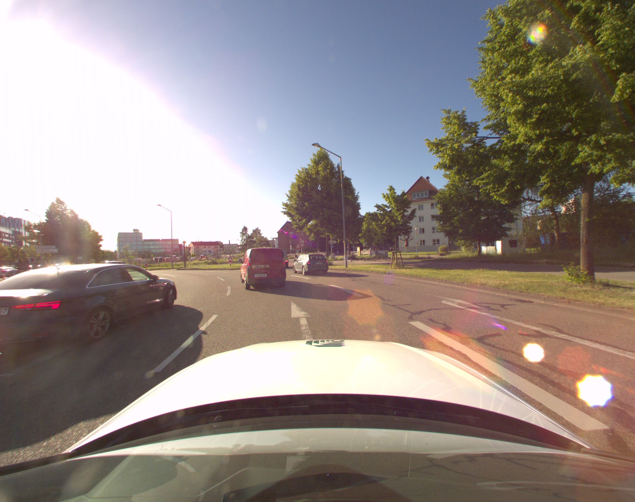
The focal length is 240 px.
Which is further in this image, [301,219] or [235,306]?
[301,219]

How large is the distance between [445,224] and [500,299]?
17585 mm

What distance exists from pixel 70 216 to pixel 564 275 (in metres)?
71.8

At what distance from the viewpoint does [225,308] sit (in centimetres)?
668

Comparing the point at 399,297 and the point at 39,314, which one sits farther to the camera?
the point at 399,297

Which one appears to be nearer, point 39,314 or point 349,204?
point 39,314

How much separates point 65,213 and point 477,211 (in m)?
71.7

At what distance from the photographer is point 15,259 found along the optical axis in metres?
63.9

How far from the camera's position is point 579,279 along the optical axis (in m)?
7.43

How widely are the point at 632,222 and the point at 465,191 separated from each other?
1301 cm

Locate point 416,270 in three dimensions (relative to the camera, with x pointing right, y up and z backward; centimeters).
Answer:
(566, -127, -1431)

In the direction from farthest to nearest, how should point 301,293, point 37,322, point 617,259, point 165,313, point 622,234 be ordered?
point 622,234, point 617,259, point 301,293, point 165,313, point 37,322

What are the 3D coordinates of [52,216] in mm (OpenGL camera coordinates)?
(-53037, 6400, -46680)

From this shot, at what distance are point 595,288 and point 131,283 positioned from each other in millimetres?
12299

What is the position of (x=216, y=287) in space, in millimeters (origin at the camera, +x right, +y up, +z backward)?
(-4873, -1747, -10976)

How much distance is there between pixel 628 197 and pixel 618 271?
1554 centimetres

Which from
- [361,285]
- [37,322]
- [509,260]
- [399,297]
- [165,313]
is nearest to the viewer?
[37,322]

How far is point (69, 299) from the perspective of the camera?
392 centimetres

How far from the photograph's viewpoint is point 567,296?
6.04 m

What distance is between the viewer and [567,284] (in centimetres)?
748

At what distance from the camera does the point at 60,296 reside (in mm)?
3799

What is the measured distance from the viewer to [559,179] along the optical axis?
9.05 meters

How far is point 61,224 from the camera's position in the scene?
154ft
